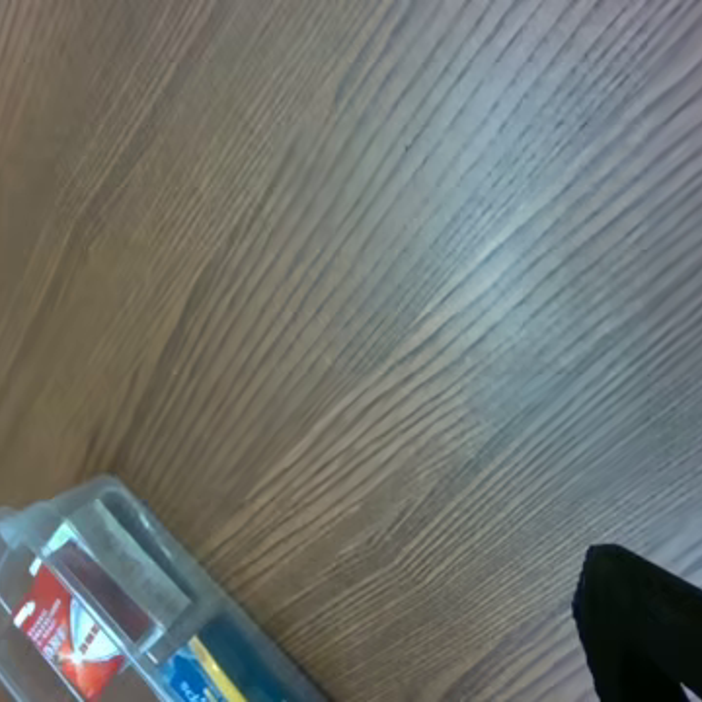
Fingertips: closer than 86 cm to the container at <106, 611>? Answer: yes
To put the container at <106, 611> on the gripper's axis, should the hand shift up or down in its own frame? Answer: down
